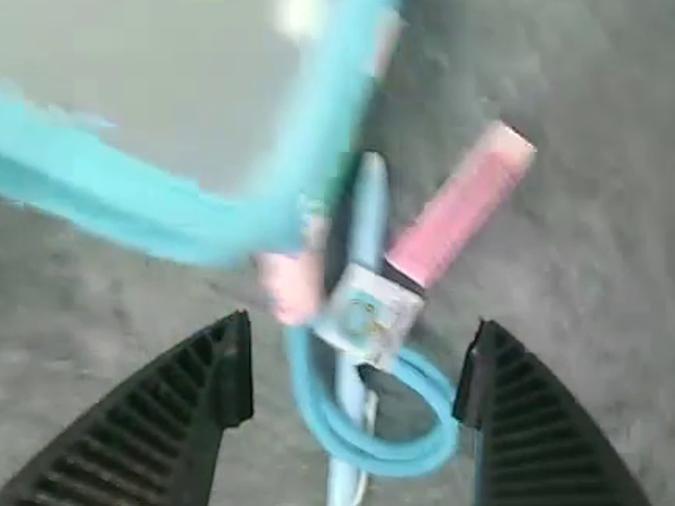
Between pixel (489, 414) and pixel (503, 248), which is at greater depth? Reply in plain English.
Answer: Pixel (503, 248) sits farther back.
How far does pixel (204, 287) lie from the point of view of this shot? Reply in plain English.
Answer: 0.249 m.
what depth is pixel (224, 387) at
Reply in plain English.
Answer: Approximately 0.118 m.
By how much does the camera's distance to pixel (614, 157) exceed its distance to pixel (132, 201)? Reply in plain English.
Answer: Estimated 0.087 m.
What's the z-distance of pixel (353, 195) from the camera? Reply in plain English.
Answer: Roughly 0.246 m.
